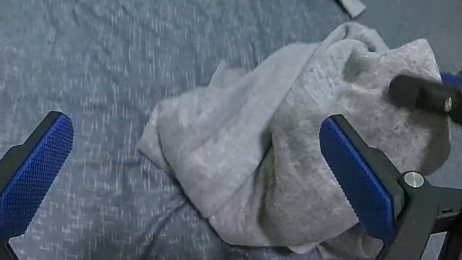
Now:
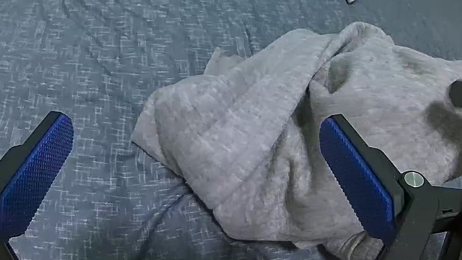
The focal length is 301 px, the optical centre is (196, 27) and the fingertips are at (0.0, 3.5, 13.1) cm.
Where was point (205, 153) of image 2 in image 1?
[198, 167]
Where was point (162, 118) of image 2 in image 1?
[162, 130]
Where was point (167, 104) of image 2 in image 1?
[168, 117]
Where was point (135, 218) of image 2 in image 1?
[139, 222]
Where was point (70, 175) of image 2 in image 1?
[77, 180]
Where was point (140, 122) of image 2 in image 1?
[146, 131]
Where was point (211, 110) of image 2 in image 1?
[206, 126]
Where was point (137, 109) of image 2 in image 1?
[143, 118]
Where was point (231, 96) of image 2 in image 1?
[224, 114]
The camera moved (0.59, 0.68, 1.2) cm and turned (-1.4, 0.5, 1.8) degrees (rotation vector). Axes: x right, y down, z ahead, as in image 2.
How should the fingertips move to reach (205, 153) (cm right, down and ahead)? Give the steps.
In image 1: (198, 167)
Lens distortion: too large to triangulate
Estimated depth ≈ 23.8 cm
Right of the camera ≈ 0.8 cm
Down from the camera ≈ 10.7 cm
From the fingertips = (right, down, depth) - fingertips = (0.8, 10.7, 23.8) - (0.0, 3.5, 13.1) = (0.8, 7.2, 10.7) cm
Between the fingers? no
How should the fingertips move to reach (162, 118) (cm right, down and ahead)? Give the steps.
In image 1: (162, 130)
Lens distortion: small
Corrected for the turn = (162, 130) rotated by (1.4, -0.5, -1.8) degrees = (163, 123)
Shift in y = 123 - 118 = 5 px, too small to triangulate
Estimated depth ≈ 27.2 cm
Right of the camera ≈ -3.2 cm
Down from the camera ≈ 8.5 cm
From the fingertips = (right, down, depth) - fingertips = (-3.2, 8.5, 27.2) - (0.0, 3.5, 13.1) = (-3.2, 5.0, 14.1) cm
Between the fingers? no
